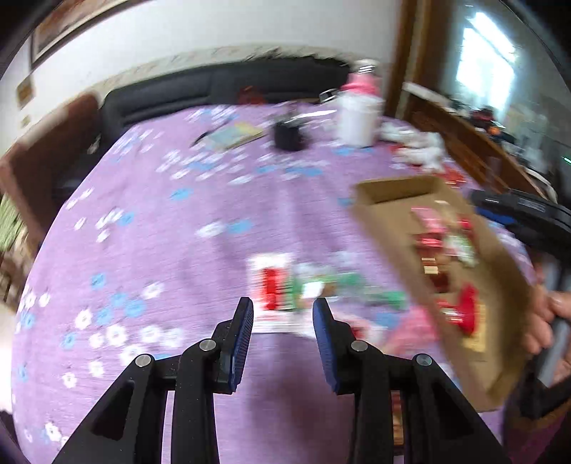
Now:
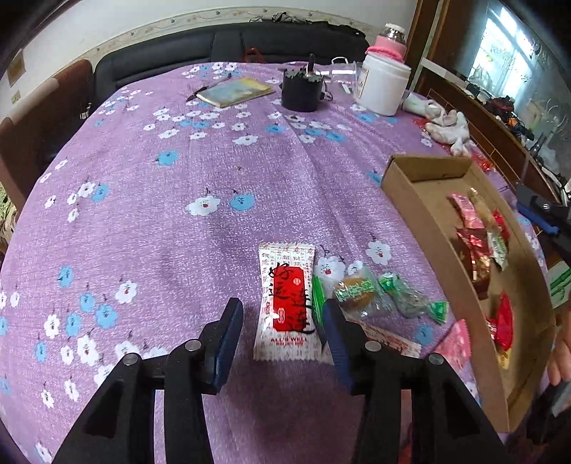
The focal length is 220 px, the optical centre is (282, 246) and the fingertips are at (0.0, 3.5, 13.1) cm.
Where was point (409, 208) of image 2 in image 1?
[369, 223]
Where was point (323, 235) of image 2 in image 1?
[299, 248]
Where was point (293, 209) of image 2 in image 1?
[277, 230]
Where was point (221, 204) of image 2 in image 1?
[224, 228]
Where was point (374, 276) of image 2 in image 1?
[340, 276]
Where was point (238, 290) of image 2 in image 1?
[238, 287]
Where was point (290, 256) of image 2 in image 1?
[276, 264]
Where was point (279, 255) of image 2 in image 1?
[268, 263]
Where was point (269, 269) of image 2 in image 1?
[260, 271]
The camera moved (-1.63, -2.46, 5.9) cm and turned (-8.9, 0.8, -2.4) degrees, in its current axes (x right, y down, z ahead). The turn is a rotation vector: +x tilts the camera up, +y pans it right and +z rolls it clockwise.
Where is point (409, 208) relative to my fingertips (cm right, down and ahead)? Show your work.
Same point in image 1: (369, 223)
Lens distortion: too large to triangulate
Depth by eye ≈ 17.3 cm
Right of the camera ≈ 11.6 cm
Down from the camera ≈ -3.4 cm
From the fingertips = (right, down, depth) - fingertips = (11.6, -3.4, 17.3) - (0.0, 3.5, 13.1) = (11.6, -6.9, 4.2) cm
Would the fingertips close on that exact spot? no
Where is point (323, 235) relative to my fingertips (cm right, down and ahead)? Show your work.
Same point in image 1: (299, 248)
Lens distortion: small
With the camera's turn undone = (299, 248) rotated by (8.9, -0.8, 2.4) degrees = (297, 214)
Shift in x = 297 - 323 = -26 px
Pixels from centre = 297 - 282 = 15 px
Depth = (focal length × move right - pixels from centre × move ahead) / shift = (220 × (-1.63) - 15 × 5.9) / (-26) = (-358.6 - 88.5) / (-26) = -447.1 / (-26) = 17.2 cm
Right of the camera = (x - centre x) × depth / focal length = (323 - 282) × 17.2 / 220 = 3.2 cm
Down from the camera = (y - centre y) × depth / focal length = (235 - 246) × 17.2 / 220 = -0.9 cm
From the fingertips = (right, down, depth) - fingertips = (3.2, -0.9, 17.2) - (0.0, 3.5, 13.1) = (3.2, -4.4, 4.1) cm
Would the fingertips close on that exact spot? no
